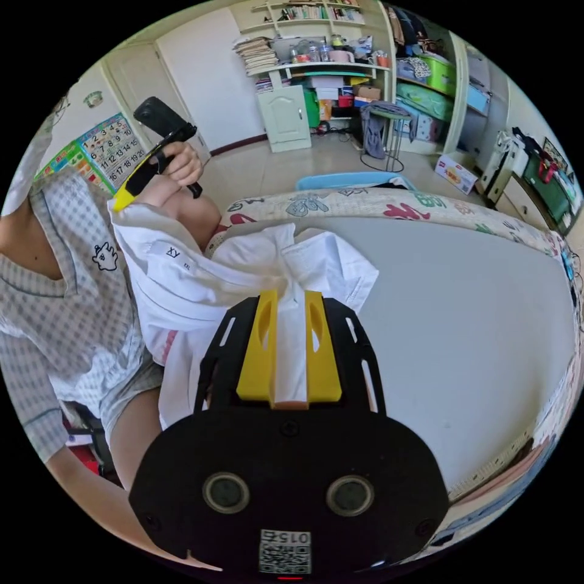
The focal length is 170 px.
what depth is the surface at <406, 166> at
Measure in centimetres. The surface at <406, 166> sits about 216.7 centimetres away.
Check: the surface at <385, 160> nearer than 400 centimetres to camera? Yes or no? Yes.
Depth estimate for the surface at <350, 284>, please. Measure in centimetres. Maybe 50.8 centimetres.
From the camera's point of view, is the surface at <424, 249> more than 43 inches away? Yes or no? No.
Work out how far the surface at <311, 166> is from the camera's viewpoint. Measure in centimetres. It's about 252.3 centimetres away.
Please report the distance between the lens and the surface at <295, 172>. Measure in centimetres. Looks like 250.5 centimetres.
